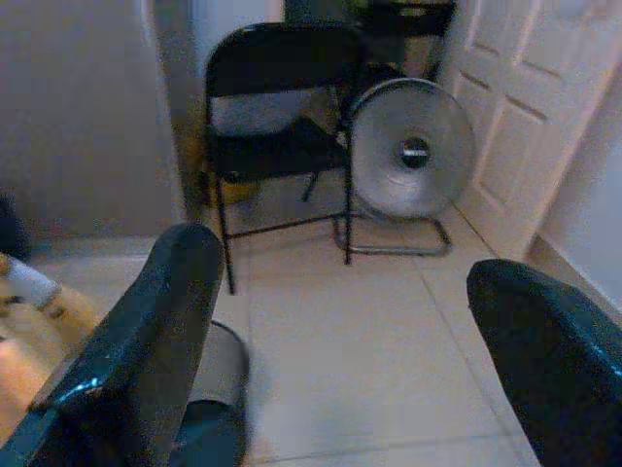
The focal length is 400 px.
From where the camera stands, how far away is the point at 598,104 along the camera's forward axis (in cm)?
95.4

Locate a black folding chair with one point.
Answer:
(277,125)

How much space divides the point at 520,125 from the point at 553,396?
1.313m

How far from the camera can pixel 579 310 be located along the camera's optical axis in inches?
2.74

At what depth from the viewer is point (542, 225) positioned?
1281 millimetres

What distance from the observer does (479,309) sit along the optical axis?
0.322 feet

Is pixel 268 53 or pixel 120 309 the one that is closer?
pixel 120 309

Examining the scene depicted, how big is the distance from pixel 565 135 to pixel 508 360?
1175 millimetres

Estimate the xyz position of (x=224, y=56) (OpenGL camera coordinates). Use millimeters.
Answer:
(-191, 379, -853)

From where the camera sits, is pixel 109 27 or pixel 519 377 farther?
pixel 109 27

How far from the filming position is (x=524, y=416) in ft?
0.271

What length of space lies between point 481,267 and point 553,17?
1.261 metres

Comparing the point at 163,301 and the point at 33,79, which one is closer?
the point at 163,301

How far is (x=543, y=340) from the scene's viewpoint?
0.243 feet

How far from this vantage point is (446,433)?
2.845 ft

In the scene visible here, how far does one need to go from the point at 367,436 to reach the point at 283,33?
35.00 inches

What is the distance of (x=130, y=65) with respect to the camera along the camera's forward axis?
0.929m

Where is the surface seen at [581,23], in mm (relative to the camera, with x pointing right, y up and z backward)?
(659, 515, -974)
